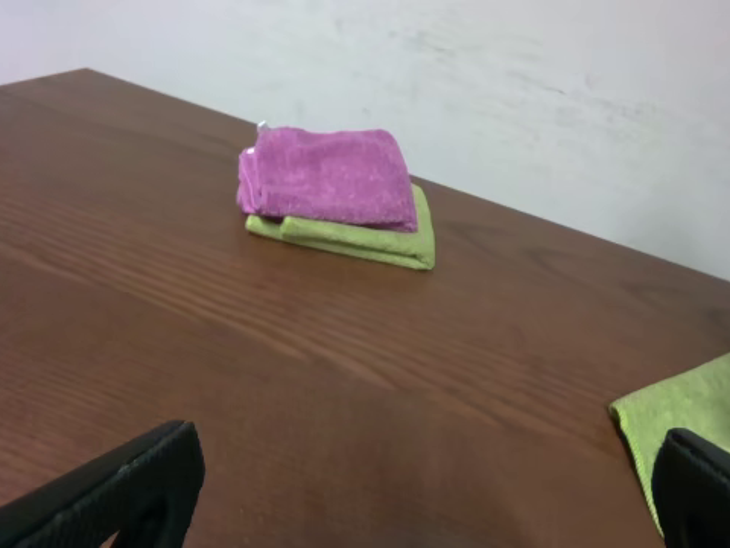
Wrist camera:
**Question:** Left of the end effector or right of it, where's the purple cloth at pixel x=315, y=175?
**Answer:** Left!

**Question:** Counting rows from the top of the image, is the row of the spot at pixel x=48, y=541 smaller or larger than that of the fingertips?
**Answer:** The row number is larger for the spot at pixel x=48, y=541.

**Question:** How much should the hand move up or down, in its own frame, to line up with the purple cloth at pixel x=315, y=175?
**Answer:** Move the gripper 4.2 centimeters down.

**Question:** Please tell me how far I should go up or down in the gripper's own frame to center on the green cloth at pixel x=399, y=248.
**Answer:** Go 10.1 centimeters down.

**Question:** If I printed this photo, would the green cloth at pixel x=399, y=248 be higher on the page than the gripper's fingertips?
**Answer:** Yes.

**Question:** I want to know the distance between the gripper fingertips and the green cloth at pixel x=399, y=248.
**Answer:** 35.1 centimeters in a straight line.

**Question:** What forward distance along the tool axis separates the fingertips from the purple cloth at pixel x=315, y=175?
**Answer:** Looks like 36.3 centimeters.

